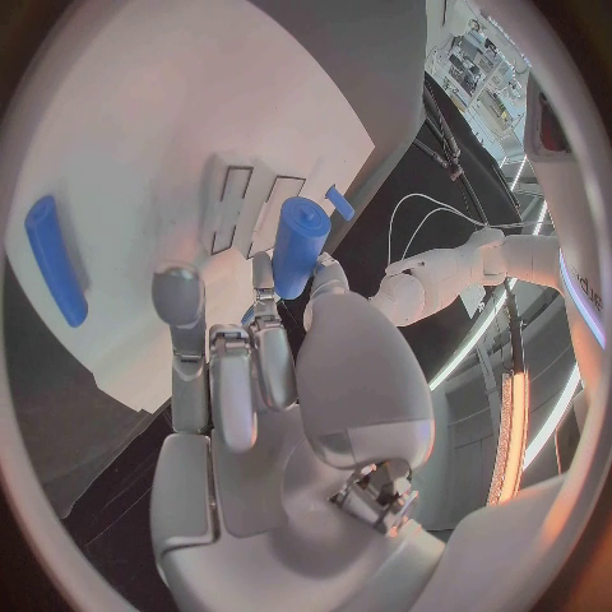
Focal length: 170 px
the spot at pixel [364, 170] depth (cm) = 27.4
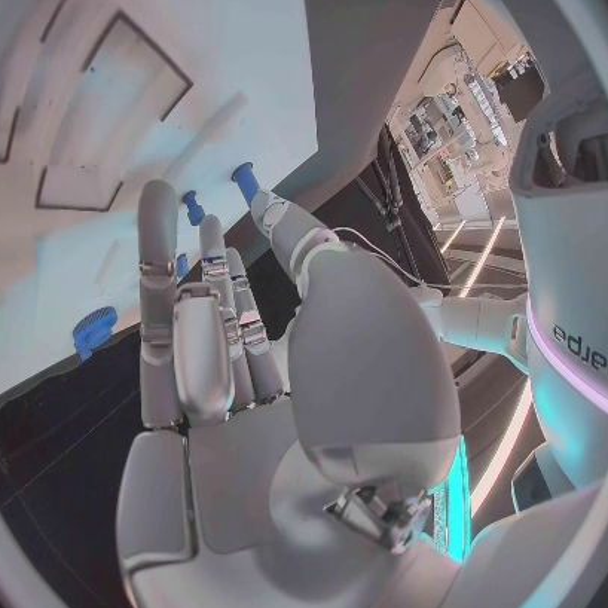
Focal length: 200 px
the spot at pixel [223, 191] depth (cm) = 16.4
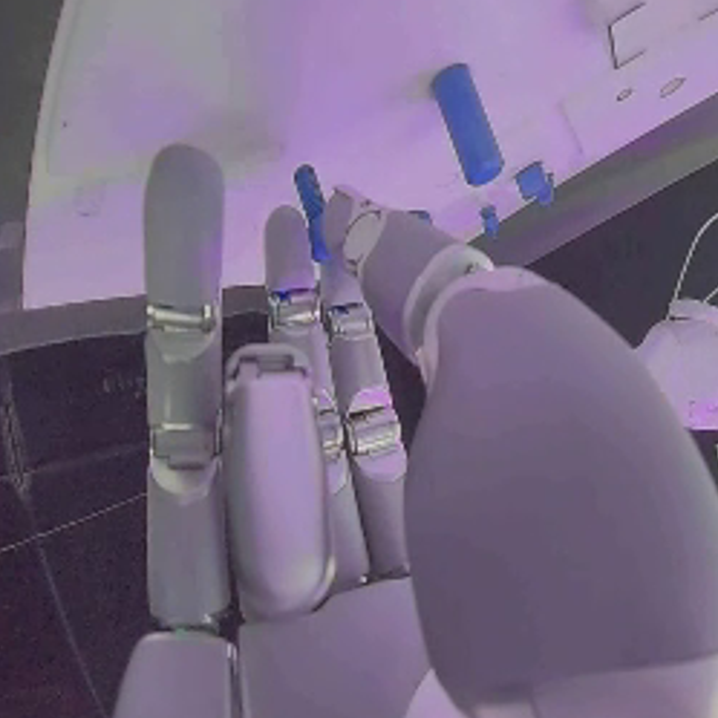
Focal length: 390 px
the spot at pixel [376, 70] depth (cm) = 13.8
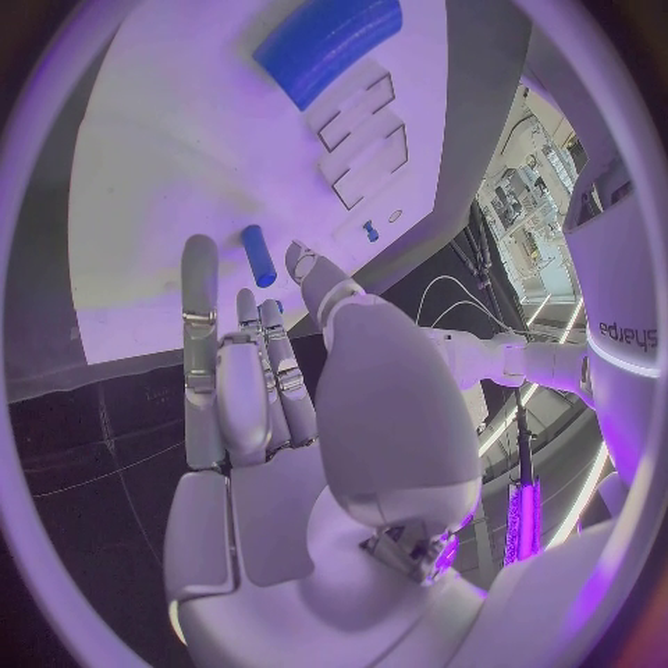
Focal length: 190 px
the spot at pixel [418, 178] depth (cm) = 18.5
